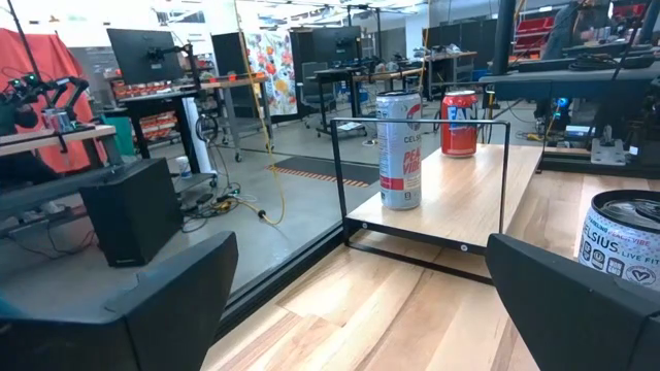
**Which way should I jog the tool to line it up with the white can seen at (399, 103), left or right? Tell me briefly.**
Right, as far as I can tell.

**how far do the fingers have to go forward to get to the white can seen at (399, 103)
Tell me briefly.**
About 0.324 metres, forward only.

